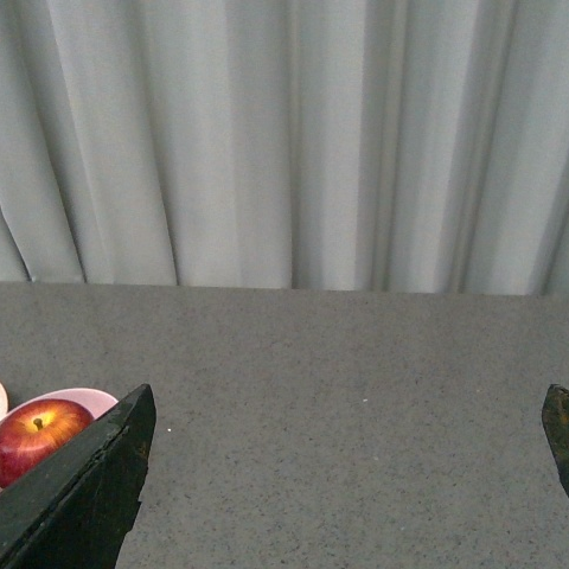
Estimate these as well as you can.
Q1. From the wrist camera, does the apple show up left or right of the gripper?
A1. Looks like left.

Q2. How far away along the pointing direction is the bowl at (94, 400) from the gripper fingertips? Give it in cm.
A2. About 26.0cm, forward only.

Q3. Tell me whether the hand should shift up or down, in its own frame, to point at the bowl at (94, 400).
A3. Go down.

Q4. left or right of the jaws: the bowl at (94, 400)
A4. The answer is left.

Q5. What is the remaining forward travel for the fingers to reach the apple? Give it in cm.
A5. The apple is 19.2cm ahead.

